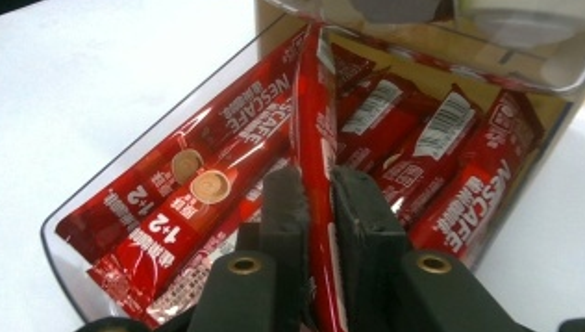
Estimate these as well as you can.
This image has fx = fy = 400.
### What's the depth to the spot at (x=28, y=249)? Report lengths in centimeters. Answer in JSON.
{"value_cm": 19.7}

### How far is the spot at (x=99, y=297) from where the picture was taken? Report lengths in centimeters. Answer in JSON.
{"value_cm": 13.2}

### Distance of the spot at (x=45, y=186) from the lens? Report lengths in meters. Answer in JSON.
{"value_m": 0.227}

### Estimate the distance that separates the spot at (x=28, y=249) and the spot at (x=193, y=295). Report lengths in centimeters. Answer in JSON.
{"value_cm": 13.2}

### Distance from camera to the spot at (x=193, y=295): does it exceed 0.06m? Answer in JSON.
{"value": true}

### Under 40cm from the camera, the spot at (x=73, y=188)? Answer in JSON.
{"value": true}

